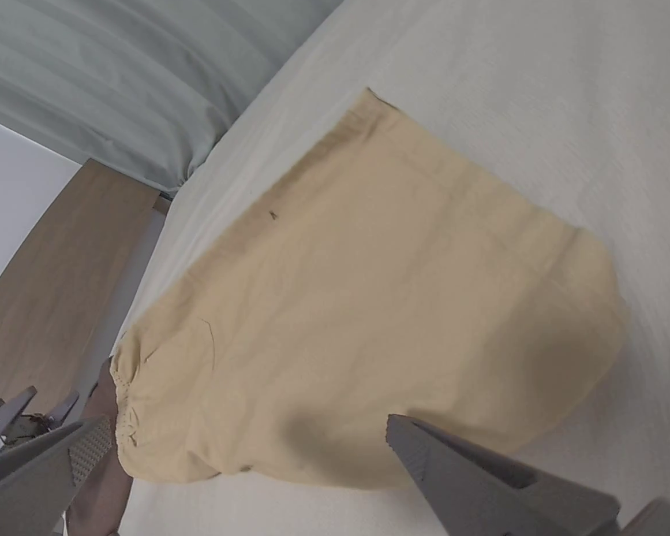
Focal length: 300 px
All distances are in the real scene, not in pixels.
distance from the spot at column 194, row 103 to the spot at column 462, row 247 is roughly 1161 mm
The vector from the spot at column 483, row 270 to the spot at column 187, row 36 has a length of 1157 mm.
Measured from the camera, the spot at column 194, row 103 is 958 mm away.
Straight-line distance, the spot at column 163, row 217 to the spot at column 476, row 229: 1393 mm.
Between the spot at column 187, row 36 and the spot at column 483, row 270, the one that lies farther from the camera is the spot at column 187, row 36.
